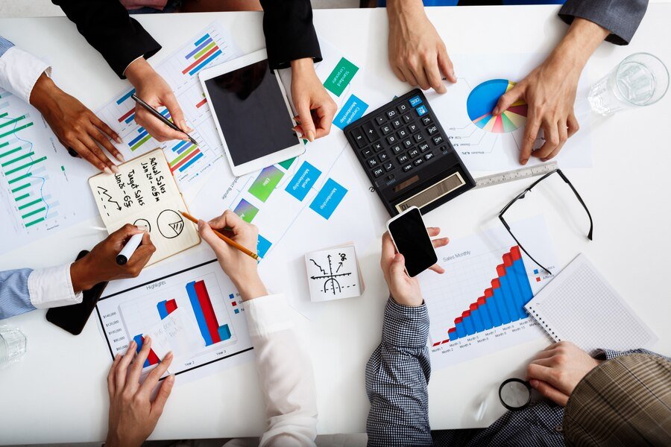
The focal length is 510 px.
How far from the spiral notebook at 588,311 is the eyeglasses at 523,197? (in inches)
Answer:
9.2 inches or so.
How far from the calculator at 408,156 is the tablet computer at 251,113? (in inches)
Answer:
11.5 inches or so.
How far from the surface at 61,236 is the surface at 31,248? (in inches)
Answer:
2.3 inches or so.
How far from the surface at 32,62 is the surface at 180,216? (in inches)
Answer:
15.2 inches or so.
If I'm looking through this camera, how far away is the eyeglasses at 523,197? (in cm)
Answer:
Its depth is about 91.6 centimetres.
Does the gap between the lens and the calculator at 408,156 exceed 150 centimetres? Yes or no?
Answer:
no
